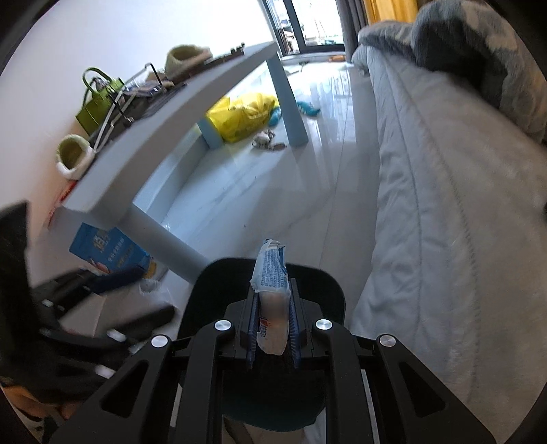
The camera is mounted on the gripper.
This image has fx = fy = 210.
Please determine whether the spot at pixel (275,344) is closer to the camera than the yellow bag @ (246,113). yep
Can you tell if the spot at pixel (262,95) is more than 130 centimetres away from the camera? nope
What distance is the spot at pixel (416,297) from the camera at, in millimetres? 115 millimetres
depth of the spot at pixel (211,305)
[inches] 12.8 inches
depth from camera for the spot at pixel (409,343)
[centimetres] 10.1 centimetres
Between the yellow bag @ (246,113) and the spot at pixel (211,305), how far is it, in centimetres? 90.6 centimetres
